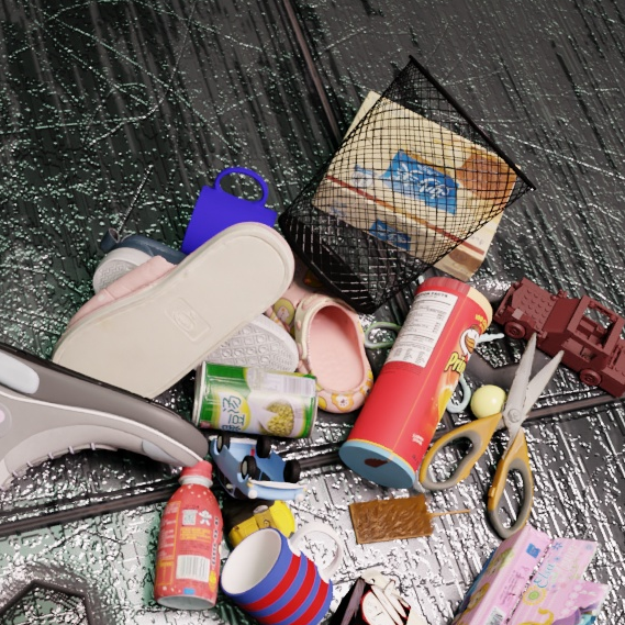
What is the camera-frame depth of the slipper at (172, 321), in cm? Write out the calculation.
Opposite edges: (64, 367), (284, 238)
Actual size across the view ≈ 24.6 cm
Size in pixels = √((284 - 64)² + (367 - 238)²) = 255 px
Focal length ≈ 1010 px
Depth = focal length × actual size / size in pixels = 1010 × 24.6 / 255 = 97.4 cm
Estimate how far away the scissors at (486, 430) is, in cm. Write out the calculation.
Opposite edges: (536, 332), (437, 490)
Actual size across the view ≈ 19.6 cm
Size in pixels = √((536 - 437)² + (490 - 332)²) = 186 px
Depth = focal length × actual size / size in pixels = 1010 × 19.6 / 186 = 106.4 cm
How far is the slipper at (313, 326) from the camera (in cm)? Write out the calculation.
Opposite edges: (294, 258), (370, 390)
Actual size across the view ≈ 16.1 cm
Size in pixels = √((370 - 294)² + (390 - 258)²) = 152 px
Depth = focal length × actual size / size in pixels = 1010 × 16.1 / 152 = 107.0 cm
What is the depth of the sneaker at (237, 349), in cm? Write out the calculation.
Opposite edges: (99, 246), (293, 370)
Actual size across the view ≈ 23.8 cm
Size in pixels = √((293 - 99)² + (370 - 246)²) = 230 px
Depth = focal length × actual size / size in pixels = 1010 × 23.8 / 230 = 104.5 cm
